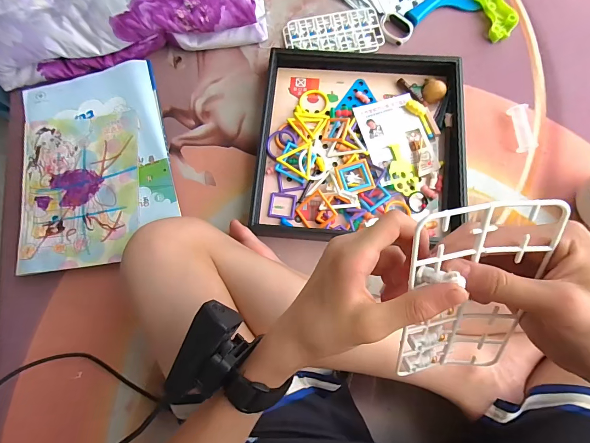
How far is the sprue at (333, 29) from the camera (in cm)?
56.4
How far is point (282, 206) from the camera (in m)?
0.49
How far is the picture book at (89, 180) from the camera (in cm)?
50.3
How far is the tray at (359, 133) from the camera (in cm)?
50.1
